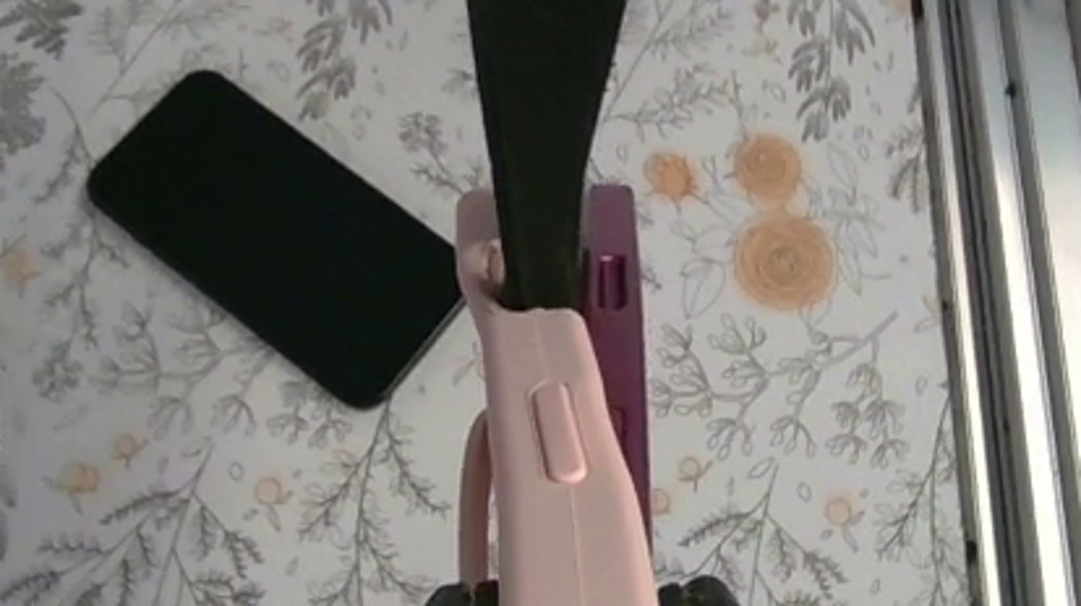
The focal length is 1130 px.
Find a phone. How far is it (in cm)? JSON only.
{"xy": [293, 244], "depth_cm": 42.7}
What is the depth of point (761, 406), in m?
0.416
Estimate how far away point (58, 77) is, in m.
0.458
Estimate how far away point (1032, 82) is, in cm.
46.8
